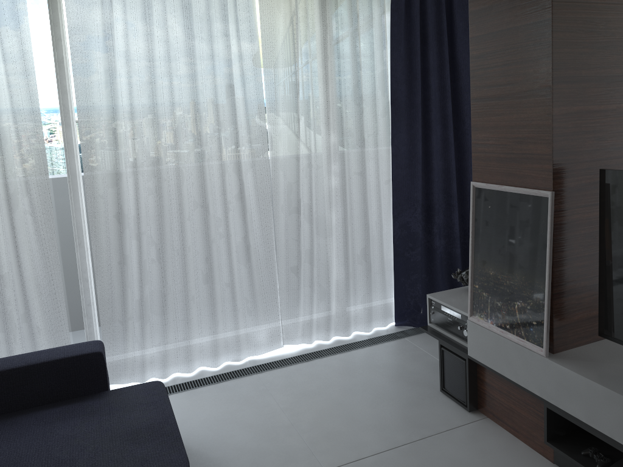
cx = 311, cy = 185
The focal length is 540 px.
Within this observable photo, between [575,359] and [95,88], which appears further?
[95,88]

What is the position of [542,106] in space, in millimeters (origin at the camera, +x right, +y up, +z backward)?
(948, 326, -2207)

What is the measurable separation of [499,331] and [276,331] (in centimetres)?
160

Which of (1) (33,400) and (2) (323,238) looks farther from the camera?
(2) (323,238)

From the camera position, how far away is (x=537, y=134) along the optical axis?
2.25 meters

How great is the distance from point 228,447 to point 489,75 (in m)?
2.16

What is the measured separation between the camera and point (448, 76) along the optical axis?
3892mm

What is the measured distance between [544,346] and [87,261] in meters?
2.53

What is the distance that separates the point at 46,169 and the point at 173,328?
1208 millimetres

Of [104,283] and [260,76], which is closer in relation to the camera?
[104,283]

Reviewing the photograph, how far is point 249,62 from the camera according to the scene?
339 cm

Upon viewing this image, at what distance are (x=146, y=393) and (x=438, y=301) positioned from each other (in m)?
1.61

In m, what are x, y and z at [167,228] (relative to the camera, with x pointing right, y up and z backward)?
(-0.88, -0.26, -3.26)

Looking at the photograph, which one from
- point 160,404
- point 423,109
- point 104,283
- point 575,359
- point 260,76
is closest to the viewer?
point 575,359

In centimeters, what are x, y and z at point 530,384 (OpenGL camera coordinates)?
(96, -87, -235)

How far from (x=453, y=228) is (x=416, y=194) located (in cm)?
42

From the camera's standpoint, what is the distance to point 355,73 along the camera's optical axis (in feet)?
11.9

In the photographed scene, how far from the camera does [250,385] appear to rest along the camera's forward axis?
321cm

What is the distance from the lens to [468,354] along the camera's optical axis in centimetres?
273

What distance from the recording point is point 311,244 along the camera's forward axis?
11.9 ft

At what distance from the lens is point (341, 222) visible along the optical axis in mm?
3733

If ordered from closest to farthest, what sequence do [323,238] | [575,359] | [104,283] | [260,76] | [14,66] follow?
[575,359] → [14,66] → [104,283] → [260,76] → [323,238]

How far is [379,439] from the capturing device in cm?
260
